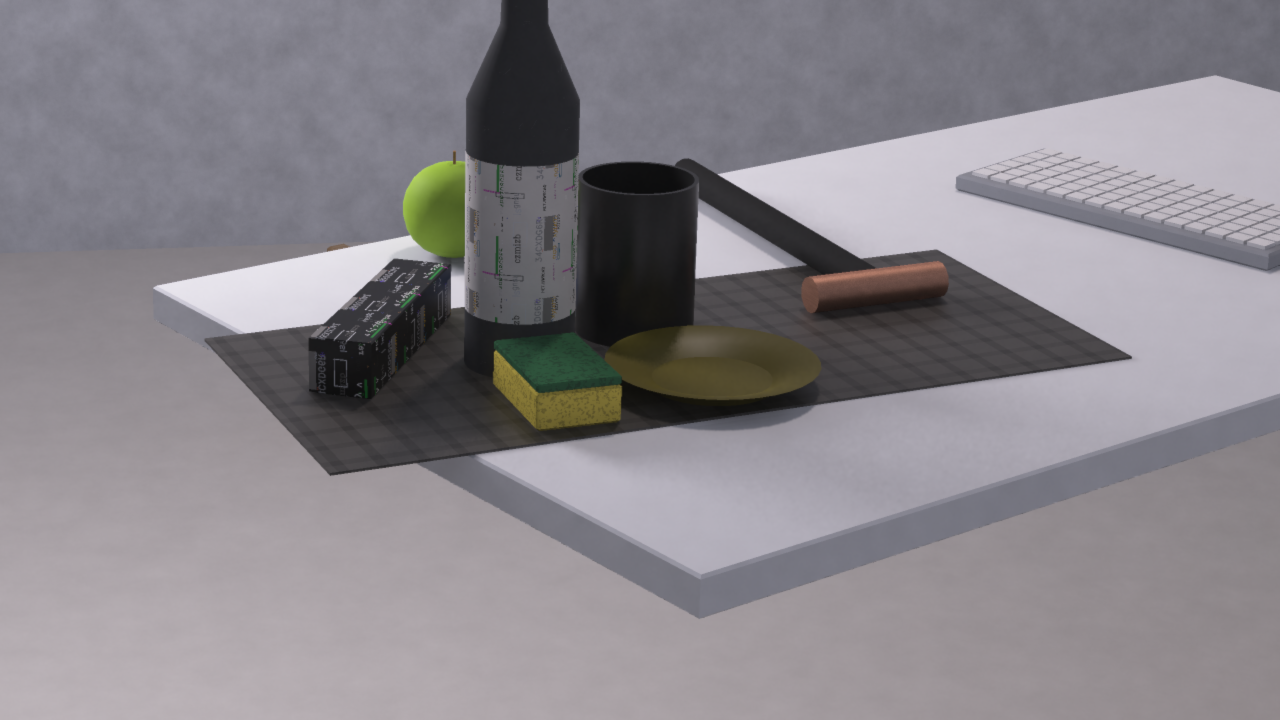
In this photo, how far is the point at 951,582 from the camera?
11.570 ft

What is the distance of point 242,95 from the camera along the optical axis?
4.691 meters

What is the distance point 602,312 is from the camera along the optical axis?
6.236ft

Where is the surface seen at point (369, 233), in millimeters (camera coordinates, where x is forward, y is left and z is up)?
(4821, 481, 225)

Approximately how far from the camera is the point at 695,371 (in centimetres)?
185.2

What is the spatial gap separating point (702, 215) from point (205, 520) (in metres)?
1.596

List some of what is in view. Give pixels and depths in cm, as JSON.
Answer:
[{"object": "hammer", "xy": [821, 254], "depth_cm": 205.6}, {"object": "sponge", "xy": [557, 381], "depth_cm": 174.5}]

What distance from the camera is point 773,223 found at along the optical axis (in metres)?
2.124

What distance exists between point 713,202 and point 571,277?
396 millimetres

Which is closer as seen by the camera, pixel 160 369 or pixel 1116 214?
pixel 1116 214

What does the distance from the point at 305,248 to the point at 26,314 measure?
22.26 inches

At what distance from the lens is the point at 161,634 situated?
130.47 inches

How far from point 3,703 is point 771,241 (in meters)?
1.395

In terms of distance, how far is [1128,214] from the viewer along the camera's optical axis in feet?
7.238

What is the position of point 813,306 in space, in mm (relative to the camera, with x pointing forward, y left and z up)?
(1982, -127, 39)

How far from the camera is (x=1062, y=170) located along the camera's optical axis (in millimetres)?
2315

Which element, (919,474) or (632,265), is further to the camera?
(632,265)

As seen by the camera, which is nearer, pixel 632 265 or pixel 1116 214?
pixel 632 265
